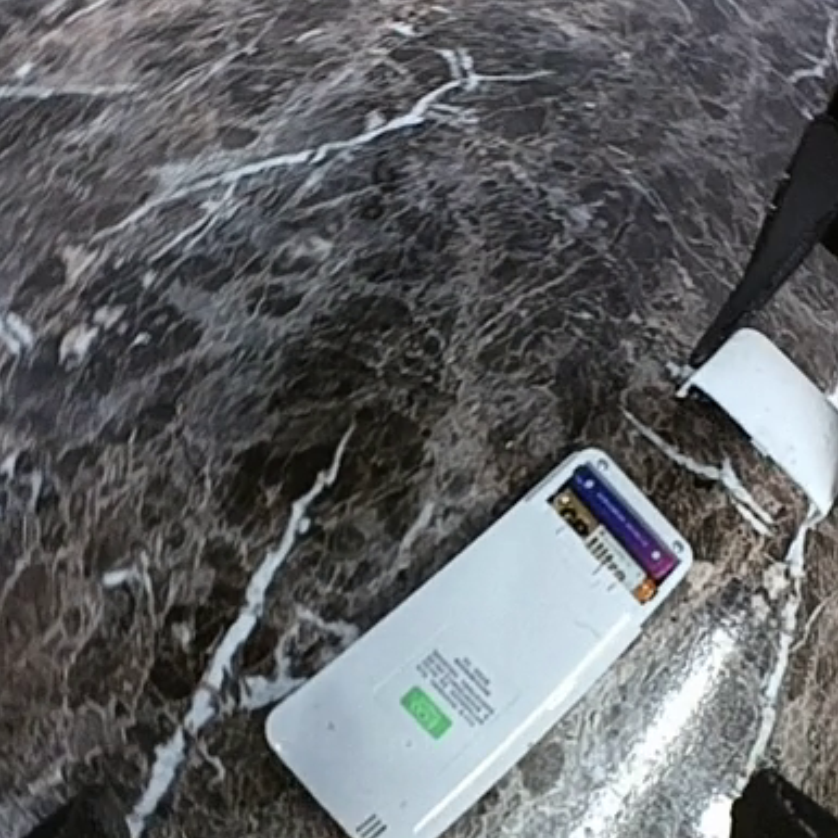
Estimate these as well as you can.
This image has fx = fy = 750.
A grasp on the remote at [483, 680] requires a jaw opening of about five centimetres.
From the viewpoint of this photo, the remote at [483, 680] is twenty centimetres away.
